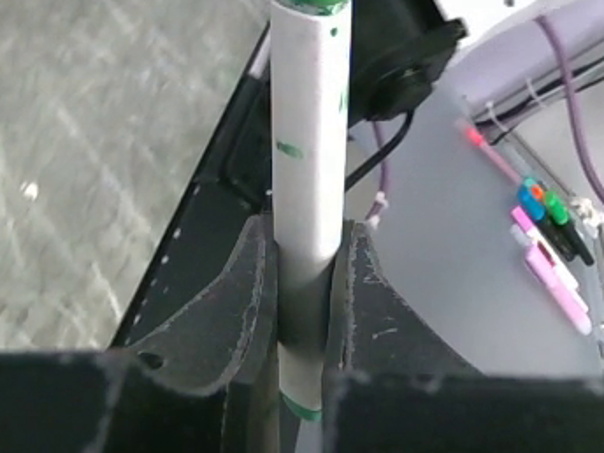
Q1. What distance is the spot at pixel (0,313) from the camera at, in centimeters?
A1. That's 31.8 cm.

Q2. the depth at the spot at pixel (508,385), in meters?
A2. Close to 0.034 m.

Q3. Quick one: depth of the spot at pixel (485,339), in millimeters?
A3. It's 594 mm away.

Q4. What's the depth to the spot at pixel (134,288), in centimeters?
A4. It's about 37.2 cm away.

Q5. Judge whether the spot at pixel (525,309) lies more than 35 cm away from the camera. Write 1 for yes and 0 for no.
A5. 1

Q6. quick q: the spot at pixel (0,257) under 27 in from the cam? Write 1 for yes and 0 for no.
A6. 1

